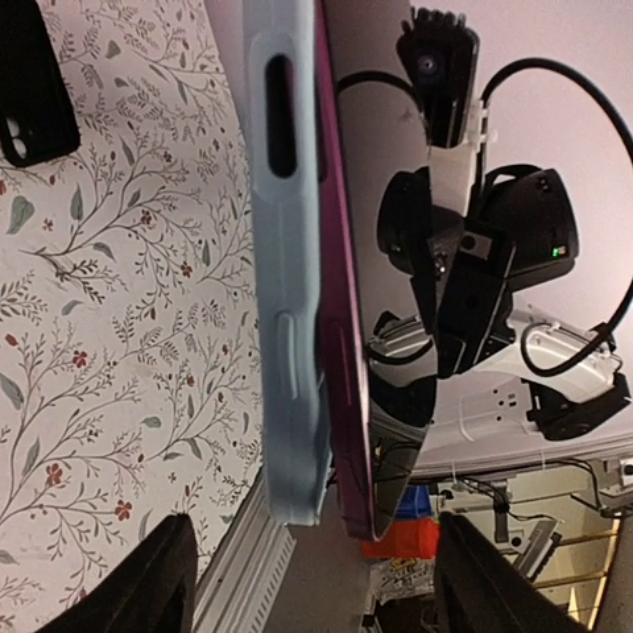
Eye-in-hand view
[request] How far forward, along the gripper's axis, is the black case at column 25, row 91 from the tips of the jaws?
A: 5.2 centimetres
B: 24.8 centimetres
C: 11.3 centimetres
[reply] B
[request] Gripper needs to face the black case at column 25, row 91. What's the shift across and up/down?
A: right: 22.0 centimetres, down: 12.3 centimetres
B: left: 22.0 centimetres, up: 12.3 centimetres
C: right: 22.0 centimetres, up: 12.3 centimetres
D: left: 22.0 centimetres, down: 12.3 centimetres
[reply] B
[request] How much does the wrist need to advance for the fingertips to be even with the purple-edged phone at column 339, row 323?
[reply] 1.2 centimetres.
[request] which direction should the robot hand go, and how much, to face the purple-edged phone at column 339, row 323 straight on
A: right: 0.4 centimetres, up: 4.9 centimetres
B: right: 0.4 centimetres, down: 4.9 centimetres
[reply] A
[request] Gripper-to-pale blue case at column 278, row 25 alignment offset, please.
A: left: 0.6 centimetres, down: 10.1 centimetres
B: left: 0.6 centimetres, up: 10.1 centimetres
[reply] B
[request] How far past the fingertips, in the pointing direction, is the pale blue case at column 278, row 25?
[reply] 0.9 centimetres.
